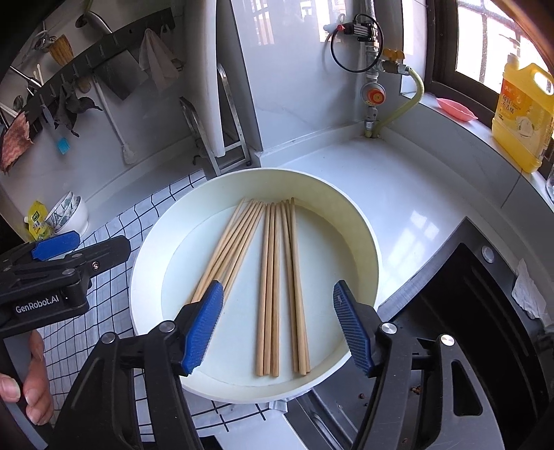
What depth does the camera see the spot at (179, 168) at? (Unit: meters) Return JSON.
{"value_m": 0.495}
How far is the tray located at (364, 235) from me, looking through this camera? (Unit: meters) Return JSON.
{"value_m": 0.223}
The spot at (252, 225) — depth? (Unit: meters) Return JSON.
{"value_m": 0.303}
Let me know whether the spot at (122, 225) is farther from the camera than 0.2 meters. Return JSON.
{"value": true}
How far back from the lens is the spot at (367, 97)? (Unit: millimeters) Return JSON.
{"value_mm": 351}
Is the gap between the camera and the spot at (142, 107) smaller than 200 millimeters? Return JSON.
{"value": false}
